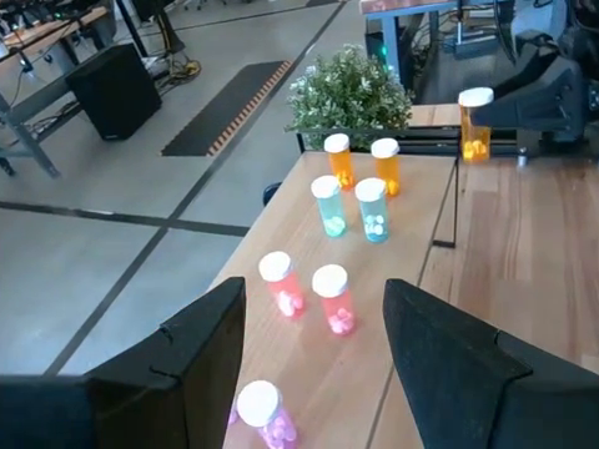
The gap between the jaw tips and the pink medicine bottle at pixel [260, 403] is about 16.4 cm.
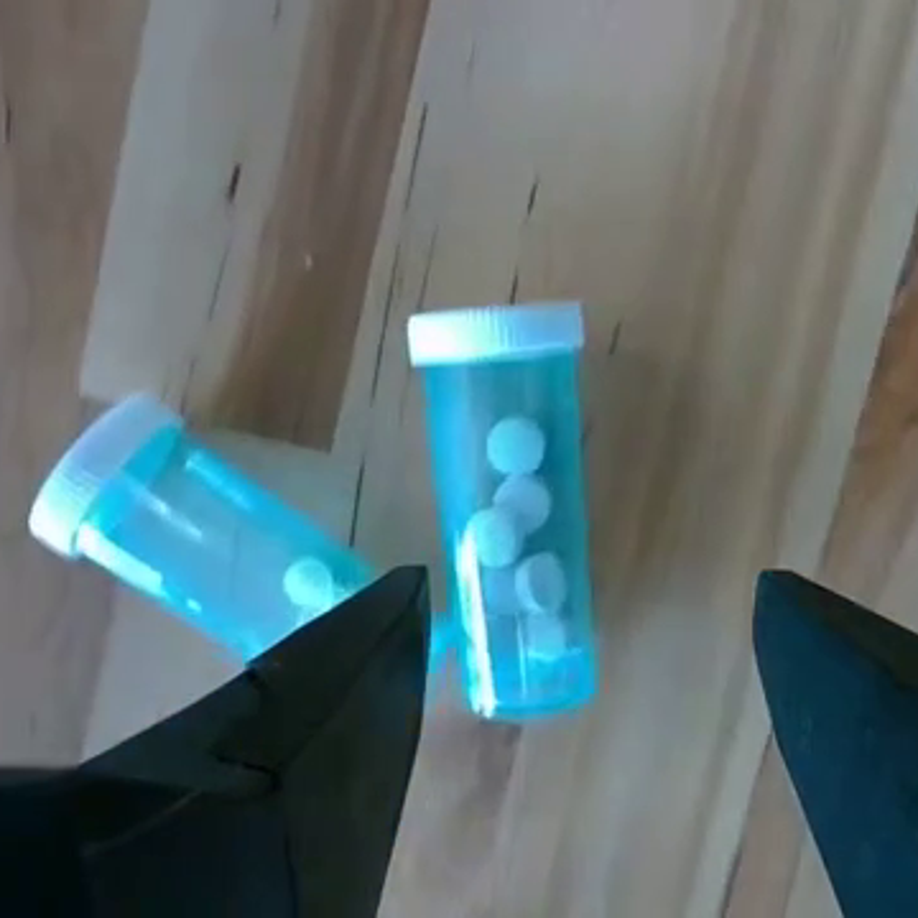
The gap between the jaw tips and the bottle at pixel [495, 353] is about 4.4 cm.
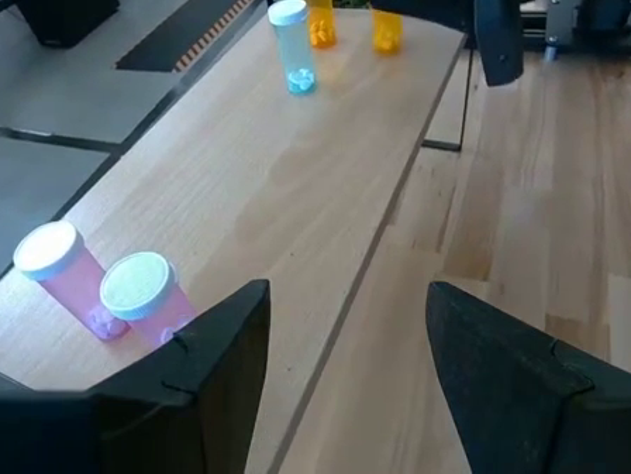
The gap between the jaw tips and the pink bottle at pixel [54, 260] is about 13.5 cm.
